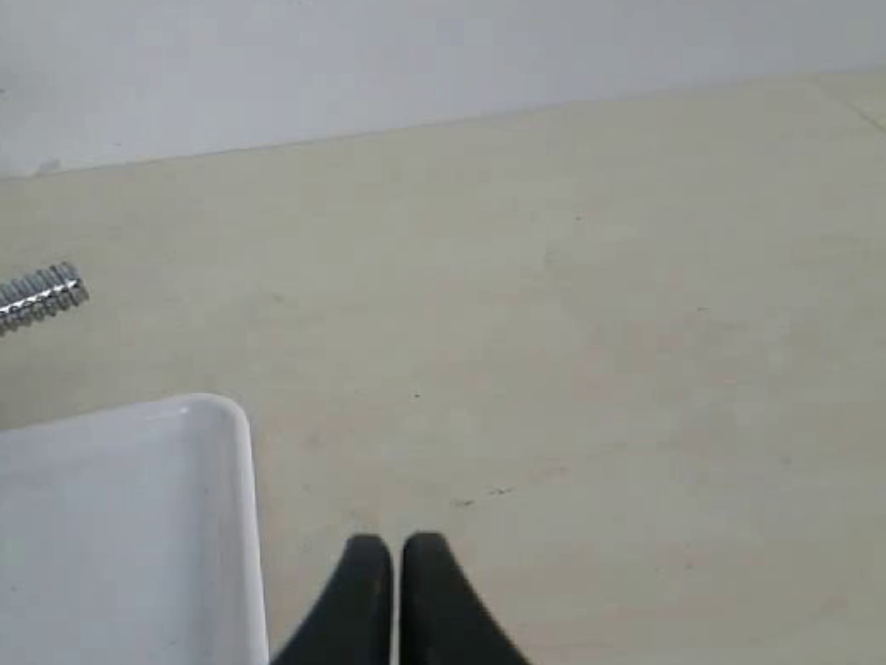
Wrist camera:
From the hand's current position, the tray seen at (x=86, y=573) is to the left.
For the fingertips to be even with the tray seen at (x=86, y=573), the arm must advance 18.8 cm.
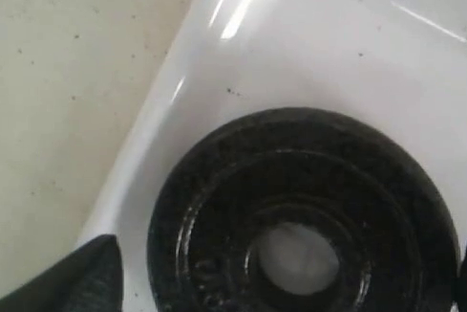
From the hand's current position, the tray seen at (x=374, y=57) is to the right.
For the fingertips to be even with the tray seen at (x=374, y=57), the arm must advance 3.1 cm.
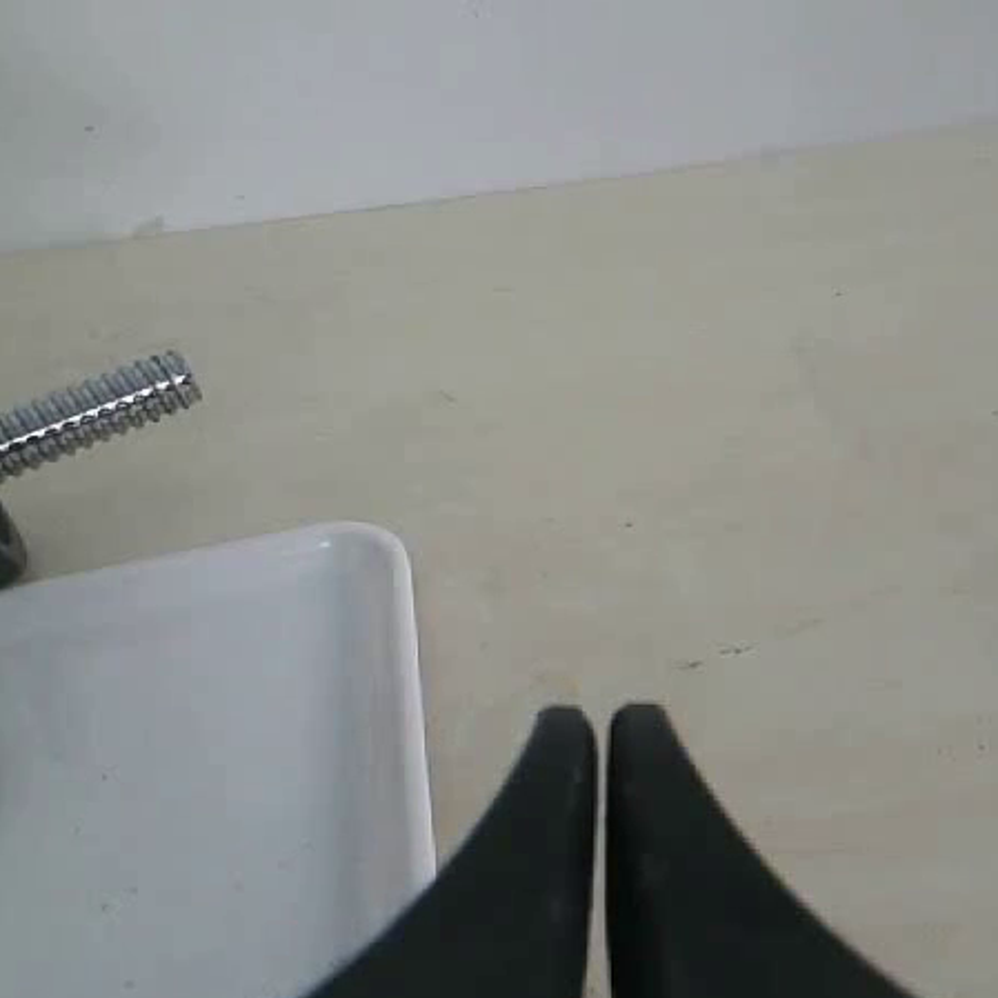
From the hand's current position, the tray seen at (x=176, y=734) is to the left.
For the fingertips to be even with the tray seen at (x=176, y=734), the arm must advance 19.6 cm.
